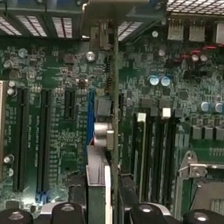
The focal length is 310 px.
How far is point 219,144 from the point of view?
0.947 feet

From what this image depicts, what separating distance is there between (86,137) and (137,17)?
0.434 feet

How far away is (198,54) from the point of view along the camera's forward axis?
27.4 cm

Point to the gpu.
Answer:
(99, 201)

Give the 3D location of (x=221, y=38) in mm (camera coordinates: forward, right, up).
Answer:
(251, 87, 59)

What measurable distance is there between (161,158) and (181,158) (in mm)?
18

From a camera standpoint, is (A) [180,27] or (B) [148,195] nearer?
(A) [180,27]

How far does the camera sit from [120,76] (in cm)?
27.2

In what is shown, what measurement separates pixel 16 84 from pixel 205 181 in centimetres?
18.6

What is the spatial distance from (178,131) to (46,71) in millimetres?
128

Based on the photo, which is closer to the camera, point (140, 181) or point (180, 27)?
point (180, 27)

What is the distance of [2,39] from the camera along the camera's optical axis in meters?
0.256

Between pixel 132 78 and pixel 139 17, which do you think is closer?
pixel 139 17

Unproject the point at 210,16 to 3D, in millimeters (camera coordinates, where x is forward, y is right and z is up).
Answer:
(237, 74, 72)

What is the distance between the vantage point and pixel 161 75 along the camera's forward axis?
0.906ft

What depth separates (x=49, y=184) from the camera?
0.894 feet

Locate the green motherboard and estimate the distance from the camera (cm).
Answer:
(207, 102), 28.3 cm

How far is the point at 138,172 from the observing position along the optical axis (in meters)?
0.279

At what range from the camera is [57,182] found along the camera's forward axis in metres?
0.273
